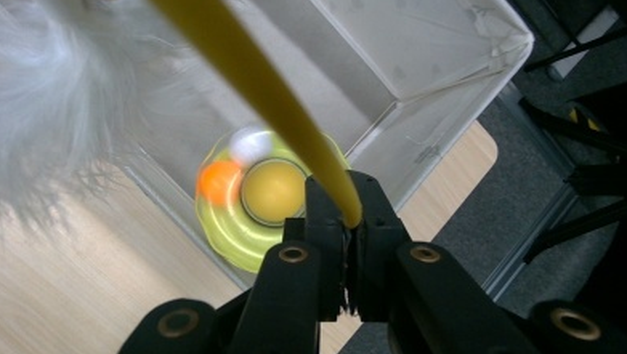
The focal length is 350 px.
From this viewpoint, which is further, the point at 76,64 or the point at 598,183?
the point at 598,183

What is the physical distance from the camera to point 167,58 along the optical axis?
376 mm

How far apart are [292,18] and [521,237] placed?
1207 mm

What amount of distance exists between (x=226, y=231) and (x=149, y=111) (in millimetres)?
265

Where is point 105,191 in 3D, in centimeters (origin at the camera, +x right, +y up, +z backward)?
(-22.3, -1.5, -36.6)

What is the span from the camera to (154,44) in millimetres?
370

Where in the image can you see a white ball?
(252,143)

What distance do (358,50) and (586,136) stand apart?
44.04 inches

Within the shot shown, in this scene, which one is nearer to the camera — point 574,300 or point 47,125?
point 47,125

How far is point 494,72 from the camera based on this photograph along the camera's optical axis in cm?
28.3

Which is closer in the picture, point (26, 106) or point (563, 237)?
point (26, 106)

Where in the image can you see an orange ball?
(218, 181)

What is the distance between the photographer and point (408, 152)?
0.967 ft

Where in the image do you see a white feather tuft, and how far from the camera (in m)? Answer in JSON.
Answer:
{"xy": [39, 120], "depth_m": 0.341}

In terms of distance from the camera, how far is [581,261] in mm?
1304

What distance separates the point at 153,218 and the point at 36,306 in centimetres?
14.2

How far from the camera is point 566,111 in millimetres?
1310

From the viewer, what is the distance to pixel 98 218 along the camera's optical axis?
364 millimetres

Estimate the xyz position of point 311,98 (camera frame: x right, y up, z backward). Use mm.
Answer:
(-2, 95, -420)

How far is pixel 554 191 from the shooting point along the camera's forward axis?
50.67 inches
